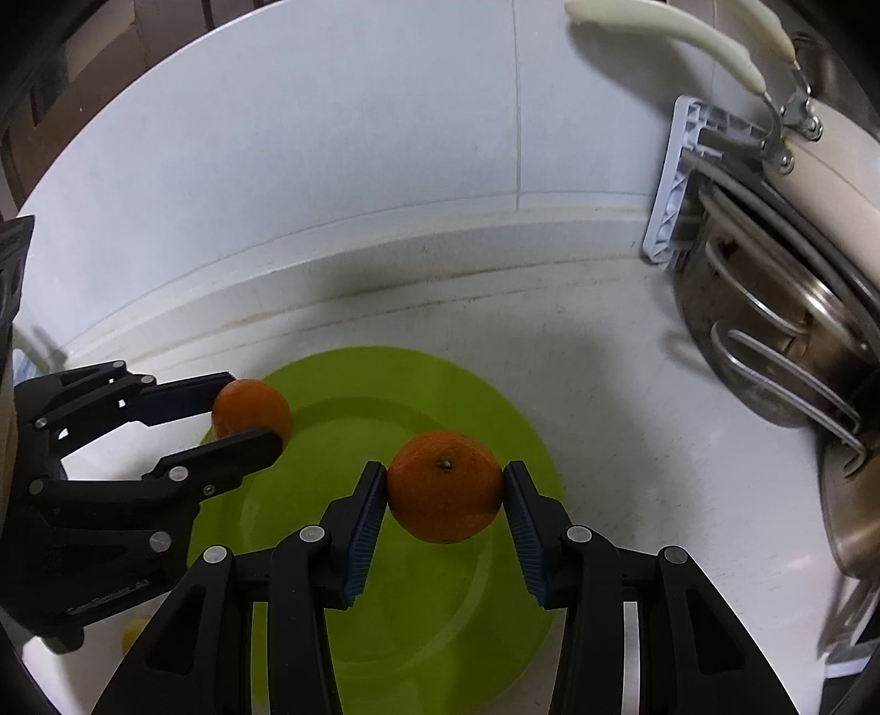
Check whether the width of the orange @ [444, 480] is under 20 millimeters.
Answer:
no
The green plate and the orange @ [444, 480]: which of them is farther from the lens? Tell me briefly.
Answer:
The green plate, I'd say.
